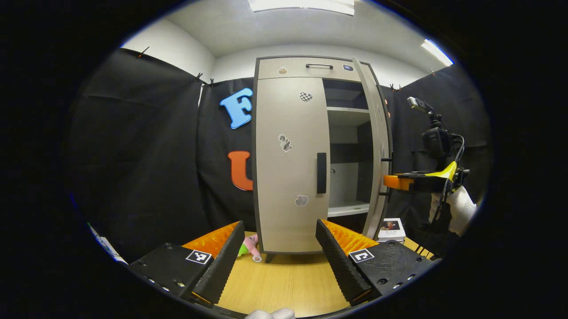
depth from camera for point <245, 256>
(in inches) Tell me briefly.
Approximately 26.7in.
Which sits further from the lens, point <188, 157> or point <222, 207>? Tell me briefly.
My answer is point <222, 207>.
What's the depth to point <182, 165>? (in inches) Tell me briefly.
Maybe 29.3in.
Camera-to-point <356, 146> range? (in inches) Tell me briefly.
Roughly 28.5in.
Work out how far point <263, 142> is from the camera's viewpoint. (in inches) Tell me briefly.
It's 18.2in away.
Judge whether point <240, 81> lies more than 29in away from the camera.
Yes
